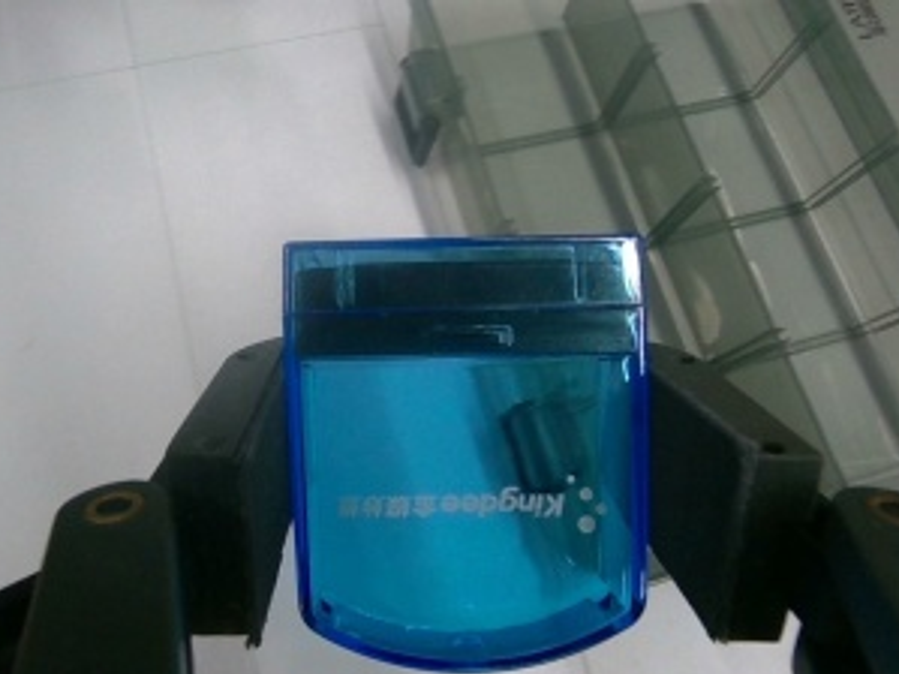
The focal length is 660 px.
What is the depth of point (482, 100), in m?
0.238
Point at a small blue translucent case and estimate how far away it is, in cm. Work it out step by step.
Pixel: (464, 341)
Edges: (464, 243), (472, 670)
Size in pixels = sqrt((472 - 464)^2 + (670 - 243)^2) = 427 px
True size: about 5.2 cm
Depth = focal length * true size / size in pixels = 660 * 5.2 / 427 = 8.0 cm
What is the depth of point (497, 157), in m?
0.232
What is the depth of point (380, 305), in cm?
8.2
